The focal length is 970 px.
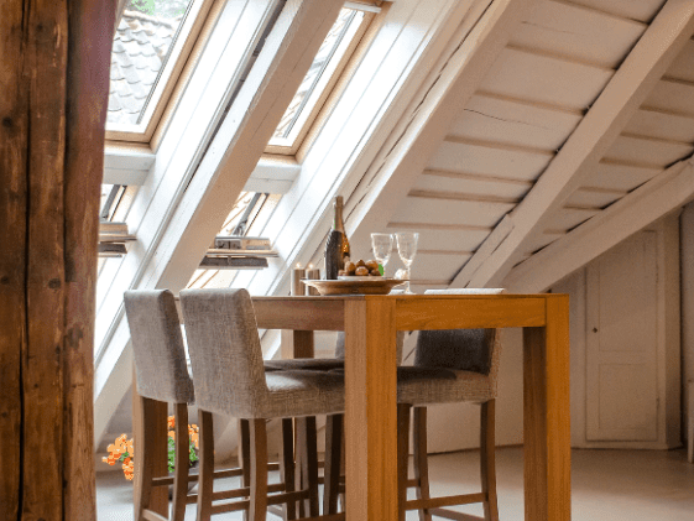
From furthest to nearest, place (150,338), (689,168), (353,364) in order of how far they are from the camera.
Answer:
1. (689,168)
2. (150,338)
3. (353,364)

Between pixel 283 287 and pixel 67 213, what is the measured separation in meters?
2.70

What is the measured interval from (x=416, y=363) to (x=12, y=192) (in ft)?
6.59

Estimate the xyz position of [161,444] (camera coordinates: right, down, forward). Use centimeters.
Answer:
(-73, 72, 384)

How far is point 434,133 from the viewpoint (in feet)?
13.8

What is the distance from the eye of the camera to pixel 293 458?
3.62m

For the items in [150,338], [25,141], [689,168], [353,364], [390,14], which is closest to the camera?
[25,141]

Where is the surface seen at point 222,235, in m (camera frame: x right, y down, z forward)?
(-0.59, -0.12, 4.64)

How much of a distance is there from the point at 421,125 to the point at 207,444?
1.71 m

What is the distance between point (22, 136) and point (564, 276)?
426cm

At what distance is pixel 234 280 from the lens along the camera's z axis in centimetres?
493

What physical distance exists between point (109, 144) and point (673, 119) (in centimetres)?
288

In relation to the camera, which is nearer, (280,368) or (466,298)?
(466,298)

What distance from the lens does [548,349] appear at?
3.01 m

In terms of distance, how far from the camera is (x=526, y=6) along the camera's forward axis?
12.7 ft

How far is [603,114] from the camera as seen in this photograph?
4.57 m

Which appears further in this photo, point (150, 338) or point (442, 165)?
point (442, 165)

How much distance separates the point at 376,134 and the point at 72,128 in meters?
2.14

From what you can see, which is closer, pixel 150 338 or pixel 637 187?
pixel 150 338

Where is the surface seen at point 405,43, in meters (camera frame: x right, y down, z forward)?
(0.24, -0.91, 4.05)

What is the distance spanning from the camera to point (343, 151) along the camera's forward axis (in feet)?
14.2

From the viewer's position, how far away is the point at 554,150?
4.81m

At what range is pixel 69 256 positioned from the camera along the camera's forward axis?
2184mm
